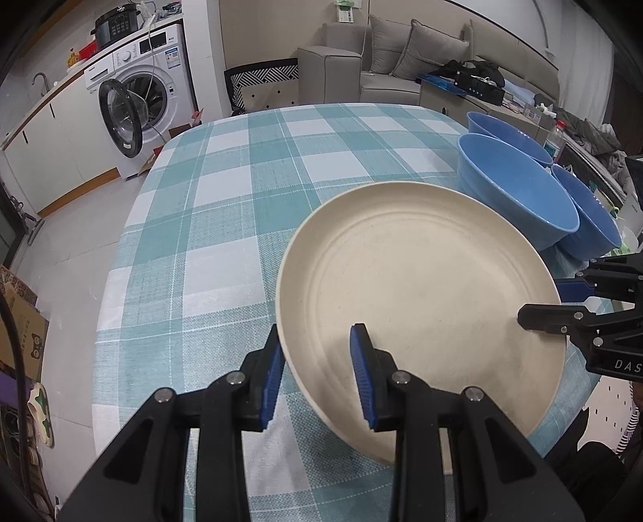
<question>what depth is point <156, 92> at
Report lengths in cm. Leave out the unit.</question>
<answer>83.3</answer>
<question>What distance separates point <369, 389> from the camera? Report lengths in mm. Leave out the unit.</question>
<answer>76</answer>
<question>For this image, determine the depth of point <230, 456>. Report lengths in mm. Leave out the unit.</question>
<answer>44</answer>
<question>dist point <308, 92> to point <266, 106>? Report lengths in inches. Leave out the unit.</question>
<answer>19.4</answer>
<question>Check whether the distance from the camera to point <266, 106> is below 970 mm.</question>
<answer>No.</answer>
